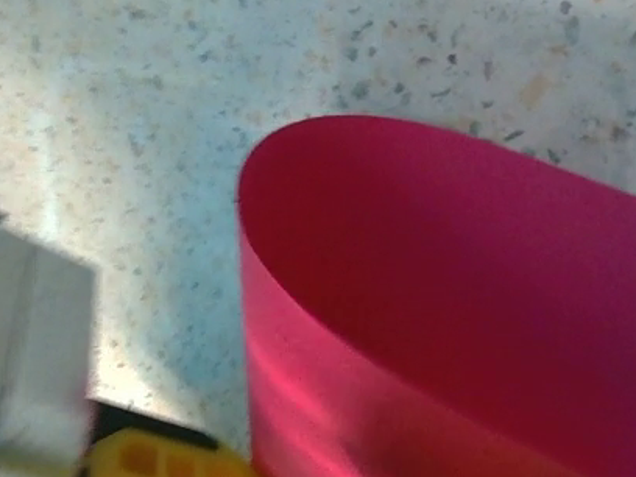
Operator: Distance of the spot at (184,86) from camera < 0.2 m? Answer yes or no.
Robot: Yes
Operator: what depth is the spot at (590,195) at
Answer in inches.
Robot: About 3.5 in
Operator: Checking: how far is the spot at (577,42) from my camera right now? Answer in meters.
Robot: About 0.089 m
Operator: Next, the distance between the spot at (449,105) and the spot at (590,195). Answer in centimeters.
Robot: About 2.9 cm
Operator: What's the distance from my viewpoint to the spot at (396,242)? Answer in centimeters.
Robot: About 9.4 cm
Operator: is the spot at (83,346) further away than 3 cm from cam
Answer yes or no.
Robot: Yes
